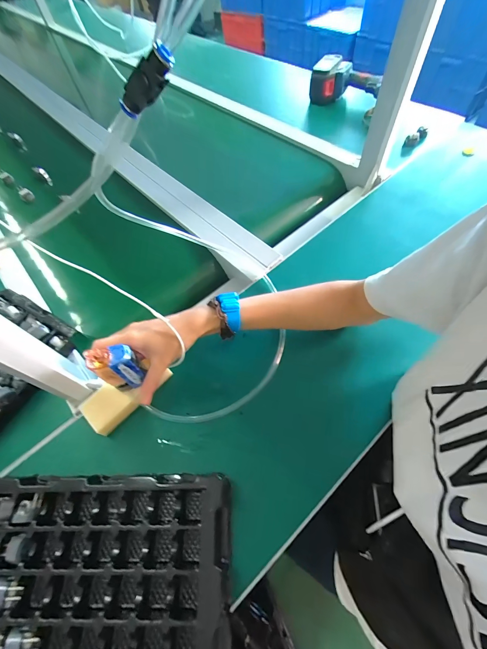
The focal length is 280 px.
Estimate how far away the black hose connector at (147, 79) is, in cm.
19.2
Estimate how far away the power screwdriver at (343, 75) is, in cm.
76.3
